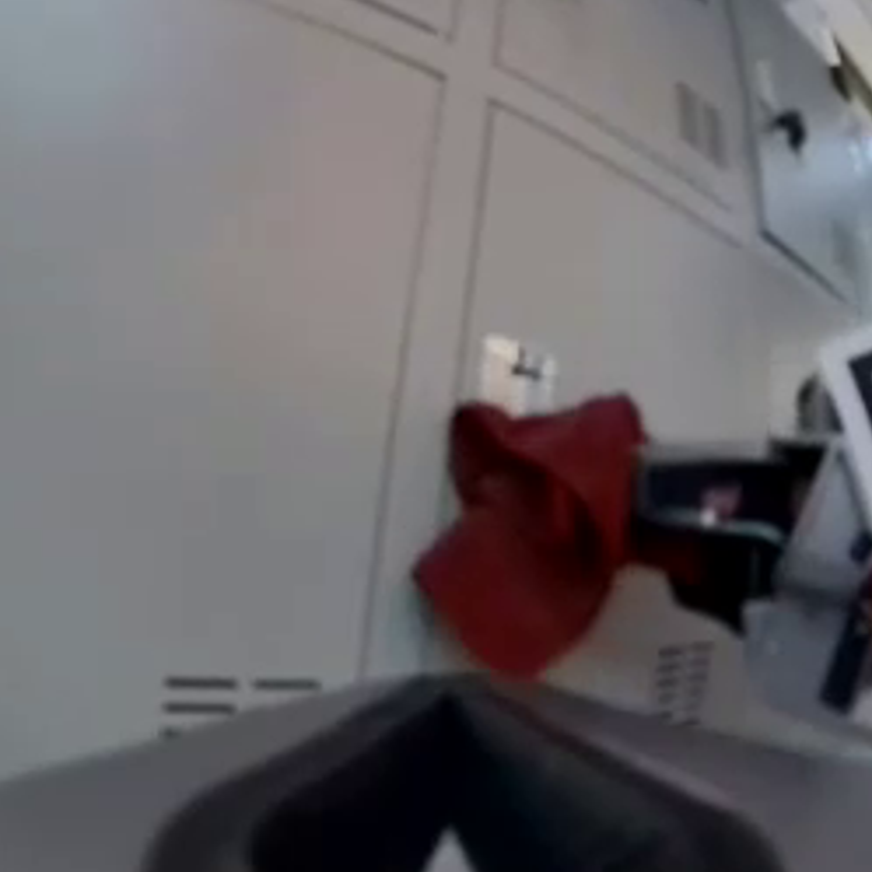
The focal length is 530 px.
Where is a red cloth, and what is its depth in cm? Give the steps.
Position in the image: (523, 569)
Endpoints: (462, 509), (629, 552)
Span in the image = √((629 - 462)² + (552 - 509)²) = 172 px
Actual span ≈ 7.5 cm
Depth = focal length · actual span / span in the image = 530 · 7.5 / 172 = 23.1 cm
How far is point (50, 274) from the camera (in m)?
0.177
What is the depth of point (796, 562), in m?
0.158
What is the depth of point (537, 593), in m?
0.225
